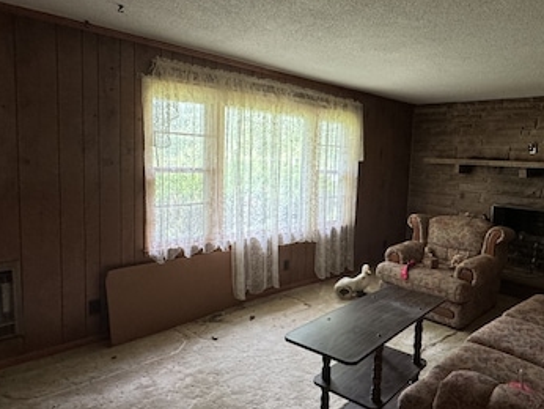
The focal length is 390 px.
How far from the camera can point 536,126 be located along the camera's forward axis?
3.92 metres

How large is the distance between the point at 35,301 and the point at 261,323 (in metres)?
1.62

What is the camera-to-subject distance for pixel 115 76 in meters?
3.09

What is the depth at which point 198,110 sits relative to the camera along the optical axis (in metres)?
3.36

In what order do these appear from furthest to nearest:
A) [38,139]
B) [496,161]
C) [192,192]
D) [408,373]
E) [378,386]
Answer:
1. [496,161]
2. [192,192]
3. [38,139]
4. [408,373]
5. [378,386]

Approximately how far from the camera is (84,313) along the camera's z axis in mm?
3170

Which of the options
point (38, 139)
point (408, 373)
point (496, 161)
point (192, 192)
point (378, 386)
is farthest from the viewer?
point (496, 161)

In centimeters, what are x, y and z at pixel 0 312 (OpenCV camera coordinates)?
(-169, 70, 289)

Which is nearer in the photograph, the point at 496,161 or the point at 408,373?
the point at 408,373

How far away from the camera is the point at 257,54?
323cm

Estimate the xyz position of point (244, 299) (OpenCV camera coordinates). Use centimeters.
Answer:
(-21, 92, 387)

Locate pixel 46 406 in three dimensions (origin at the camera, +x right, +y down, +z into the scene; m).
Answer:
(-1.22, 1.14, 2.47)

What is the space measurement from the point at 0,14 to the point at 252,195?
2.06 meters

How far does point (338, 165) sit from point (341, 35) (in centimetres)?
204

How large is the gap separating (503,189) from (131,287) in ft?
13.3

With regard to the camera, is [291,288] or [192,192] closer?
[192,192]

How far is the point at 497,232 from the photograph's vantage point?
357 cm

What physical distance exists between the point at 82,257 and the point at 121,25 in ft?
5.42

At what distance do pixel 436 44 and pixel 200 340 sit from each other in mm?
2834

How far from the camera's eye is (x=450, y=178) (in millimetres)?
4794

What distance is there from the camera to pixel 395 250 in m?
3.91

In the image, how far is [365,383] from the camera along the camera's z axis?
2057 millimetres

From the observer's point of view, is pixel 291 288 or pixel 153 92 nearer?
pixel 153 92
